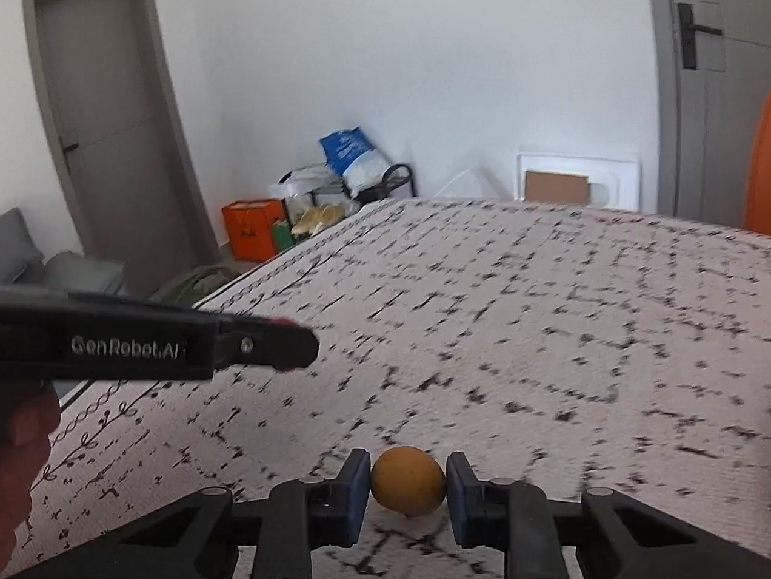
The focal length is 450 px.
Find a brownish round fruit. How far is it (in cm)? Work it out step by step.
Position in the image: (406, 476)
Edge pixels: (397, 511), (421, 450)
Size in the image = √((421 − 397)² + (511 − 450)²) = 66 px
Actual size ≈ 1.9 cm
Distance = focal length × actual size / size in the image = 450 × 1.9 / 66 = 13.0 cm
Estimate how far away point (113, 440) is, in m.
0.23
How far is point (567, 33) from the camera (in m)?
1.20
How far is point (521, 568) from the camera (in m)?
0.06
